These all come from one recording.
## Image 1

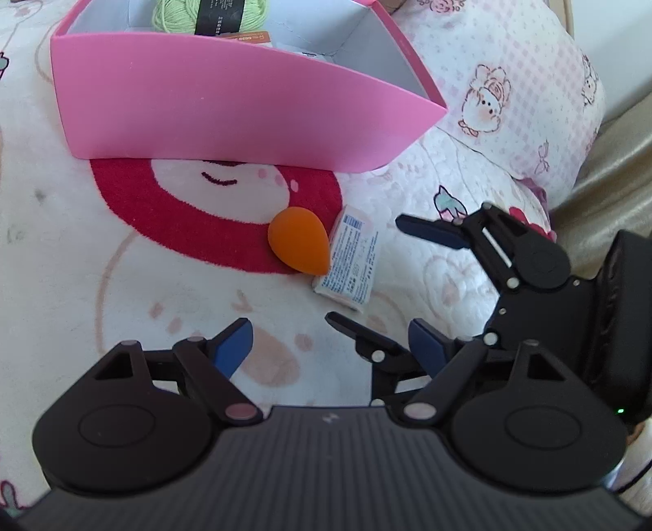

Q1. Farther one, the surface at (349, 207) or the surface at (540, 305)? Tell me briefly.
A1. The surface at (349, 207) is further.

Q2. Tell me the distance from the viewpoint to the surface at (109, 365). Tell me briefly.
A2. I'd estimate 6.8 cm.

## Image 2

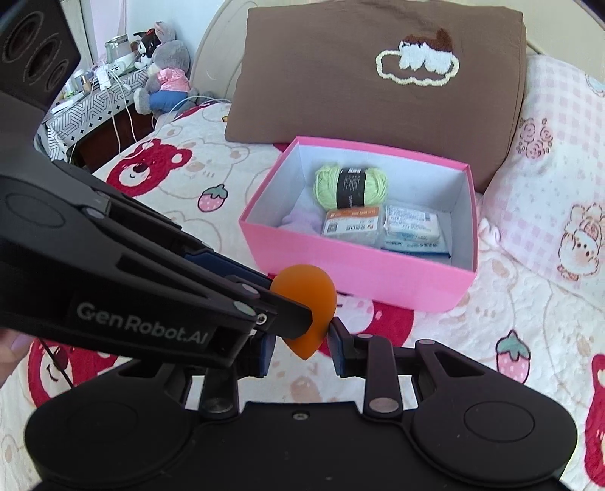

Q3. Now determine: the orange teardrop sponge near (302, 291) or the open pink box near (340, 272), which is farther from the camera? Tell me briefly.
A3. The open pink box sits farther back.

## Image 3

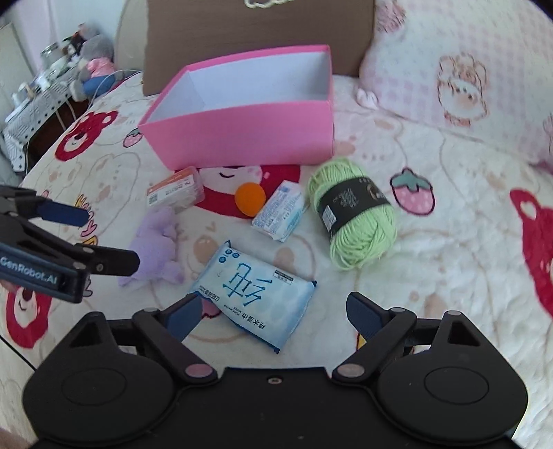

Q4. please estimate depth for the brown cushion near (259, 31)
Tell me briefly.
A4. Somewhere near 41.6 cm.

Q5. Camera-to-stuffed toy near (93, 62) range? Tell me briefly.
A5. About 76.3 cm from the camera.

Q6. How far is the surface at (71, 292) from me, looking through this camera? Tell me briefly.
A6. That's 9.4 cm.

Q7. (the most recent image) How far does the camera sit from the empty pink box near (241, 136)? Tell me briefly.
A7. I'd say 33.1 cm.

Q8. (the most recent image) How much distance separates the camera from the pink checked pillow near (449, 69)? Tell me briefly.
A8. It's 28.9 cm away.

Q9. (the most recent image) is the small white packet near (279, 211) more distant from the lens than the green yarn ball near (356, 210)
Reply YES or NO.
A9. YES.

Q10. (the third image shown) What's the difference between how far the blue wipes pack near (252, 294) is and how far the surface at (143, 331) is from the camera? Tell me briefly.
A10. 19.1 cm farther.

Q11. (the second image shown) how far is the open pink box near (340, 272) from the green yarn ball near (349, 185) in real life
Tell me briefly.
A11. They're about 14.4 cm apart.

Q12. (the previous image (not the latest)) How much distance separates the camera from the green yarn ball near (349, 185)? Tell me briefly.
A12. Estimated at 40.6 cm.

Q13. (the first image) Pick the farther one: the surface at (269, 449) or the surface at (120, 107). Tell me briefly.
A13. The surface at (120, 107) lies farther out.

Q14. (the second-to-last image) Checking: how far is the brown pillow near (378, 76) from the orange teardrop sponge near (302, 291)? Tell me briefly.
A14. My estimate is 46.1 cm.

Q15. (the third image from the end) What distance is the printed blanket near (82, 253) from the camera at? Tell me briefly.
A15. Maybe 14.2 cm.

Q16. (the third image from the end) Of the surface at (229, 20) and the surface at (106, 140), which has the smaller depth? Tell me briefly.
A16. The surface at (106, 140) is in front.

